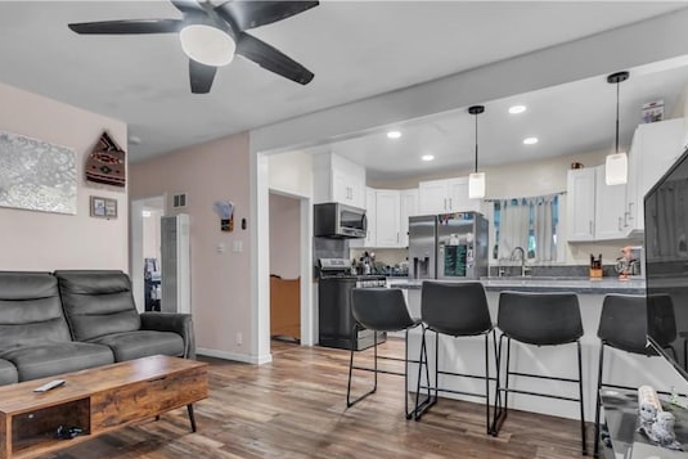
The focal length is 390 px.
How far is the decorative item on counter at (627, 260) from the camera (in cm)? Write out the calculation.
Endpoints: (626, 246), (626, 278)
Real size ≈ 35.7 cm
Size in pixels = 278 − 246 = 32 px
Depth = focal length × real size / size in pixels = 390 × 35.7 / 32 = 435.1 cm
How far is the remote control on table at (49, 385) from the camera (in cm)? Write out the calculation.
Endpoints: (35, 392), (65, 379)
Real size ≈ 16.6 cm
Size in pixels = √((65 − 35)² + (392 − 379)²) = 33 px
Depth = focal length × real size / size in pixels = 390 × 16.6 / 33 = 196.2 cm
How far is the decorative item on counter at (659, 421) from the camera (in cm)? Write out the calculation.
Endpoints: (649, 385), (661, 445)
Real size ≈ 17.7 cm
Size in pixels = √((661 − 649)² + (445 − 385)²) = 61 px
Depth = focal length × real size / size in pixels = 390 × 17.7 / 61 = 113.2 cm
